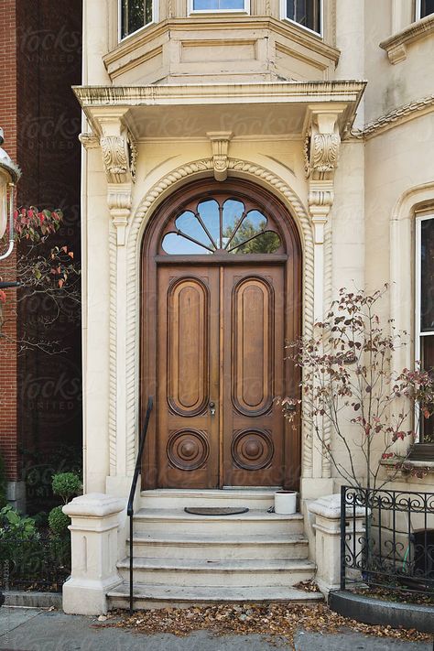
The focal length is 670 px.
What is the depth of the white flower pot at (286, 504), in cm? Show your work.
Edge pixels: (285, 490), (285, 515)
Actual size: about 26.0 cm
Size in the image = 515 - 490 = 25 px
Depth = focal length * actual size / size in the image = 670 * 26.0 / 25 = 696.8 cm
